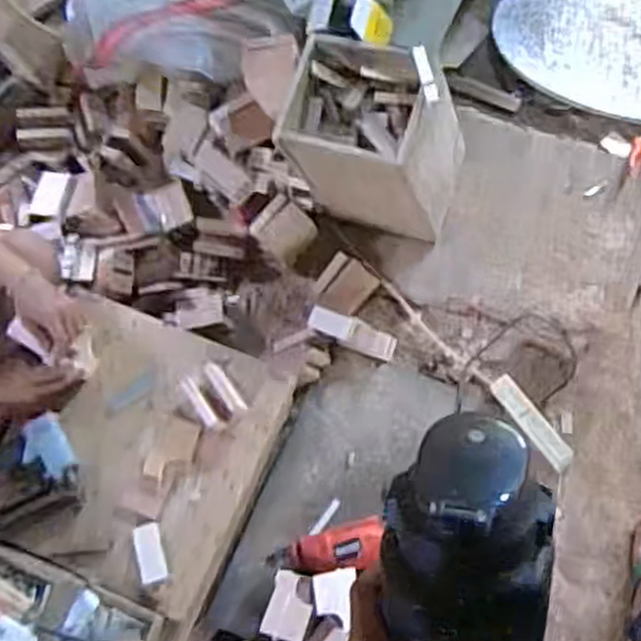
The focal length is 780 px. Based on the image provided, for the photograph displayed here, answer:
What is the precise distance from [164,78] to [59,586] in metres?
0.97

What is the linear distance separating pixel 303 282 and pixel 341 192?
0.20m

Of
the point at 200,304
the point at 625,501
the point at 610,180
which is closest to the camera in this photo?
the point at 625,501

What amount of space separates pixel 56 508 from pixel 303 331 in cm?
52.3

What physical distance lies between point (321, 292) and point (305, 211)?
154 mm

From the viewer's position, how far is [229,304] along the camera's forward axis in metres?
1.61

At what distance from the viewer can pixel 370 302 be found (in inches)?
59.57

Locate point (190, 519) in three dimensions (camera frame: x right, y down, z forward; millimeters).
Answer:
(-204, 333, 1326)

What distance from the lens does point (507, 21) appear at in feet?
5.20

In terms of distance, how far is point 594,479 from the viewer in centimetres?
130.5

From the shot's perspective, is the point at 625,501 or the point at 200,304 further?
the point at 200,304

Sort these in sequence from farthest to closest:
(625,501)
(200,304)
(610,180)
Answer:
1. (200,304)
2. (610,180)
3. (625,501)

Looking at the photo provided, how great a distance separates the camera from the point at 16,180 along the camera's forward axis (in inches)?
69.36

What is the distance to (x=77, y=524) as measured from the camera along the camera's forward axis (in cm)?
142.4

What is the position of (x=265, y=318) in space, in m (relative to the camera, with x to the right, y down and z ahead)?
(-0.093, 0.003, 1.581)

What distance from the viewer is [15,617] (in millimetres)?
1317

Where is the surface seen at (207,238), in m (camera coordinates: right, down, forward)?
(-0.205, -0.151, 1.655)

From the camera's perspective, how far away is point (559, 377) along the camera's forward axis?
1372 mm

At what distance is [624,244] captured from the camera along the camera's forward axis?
4.510 ft

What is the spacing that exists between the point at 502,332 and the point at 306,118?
0.50 m

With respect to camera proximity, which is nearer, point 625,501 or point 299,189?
point 625,501

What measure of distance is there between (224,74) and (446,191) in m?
0.54

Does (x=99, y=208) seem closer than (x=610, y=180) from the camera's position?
No
